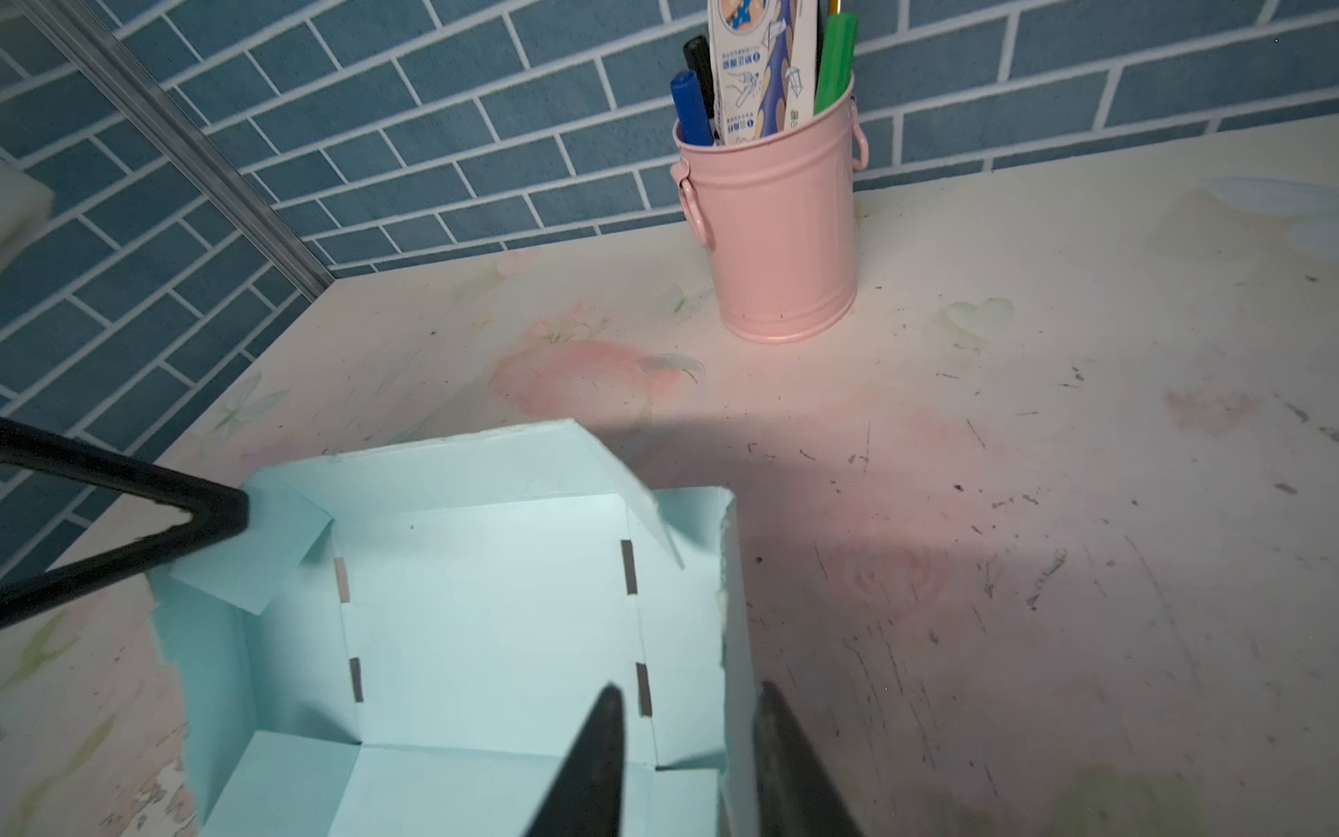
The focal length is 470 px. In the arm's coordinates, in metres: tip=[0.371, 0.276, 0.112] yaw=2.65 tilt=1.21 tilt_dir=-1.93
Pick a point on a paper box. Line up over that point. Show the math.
Paper box: pixel (492, 616)
Spot straight below the gripper: (772, 788)
Gap right in the image ≈ -0.099 m
Gap up in the image ≈ 0.053 m
Image right, in the arm's axes = (cos(yaw), sin(yaw)) = (cos(2.65), sin(2.65)) = (-0.882, 0.472)
Image up, in the arm's axes = (-sin(yaw), cos(yaw)) = (-0.472, -0.882)
Move = gap right × image right + gap up × image up = -0.099 × (-0.882, 0.472) + 0.053 × (-0.472, -0.882) = (0.062, -0.093) m
Goal = tip + move = (0.371, 0.276) + (0.062, -0.093) = (0.433, 0.183) m
Length of the move = √(0.062² + (-0.093)²) = 0.112 m
Lined up before moving (within 0.02 m)? 0.112 ≥ 0.02, so no
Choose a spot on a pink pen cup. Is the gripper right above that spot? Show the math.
Pink pen cup: pixel (783, 239)
Spot straight below the gripper: (772, 788)
Gap right in the image ≈ 0.049 m
Gap up in the image ≈ 0.222 m
Image right, in the arm's axes = (cos(yaw), sin(yaw)) = (cos(2.65), sin(2.65)) = (-0.882, 0.472)
Image up, in the arm's axes = (-sin(yaw), cos(yaw)) = (-0.472, -0.882)
Move = gap right × image right + gap up × image up = 0.049 × (-0.882, 0.472) + 0.222 × (-0.472, -0.882) = (-0.148, -0.173) m
Goal = tip + move = (0.371, 0.276) + (-0.148, -0.173) = (0.223, 0.103) m
Length of the move = √((-0.148)² + (-0.173)²) = 0.228 m
Lined up (within 0.02 m)? 0.228 ≥ 0.02, so no
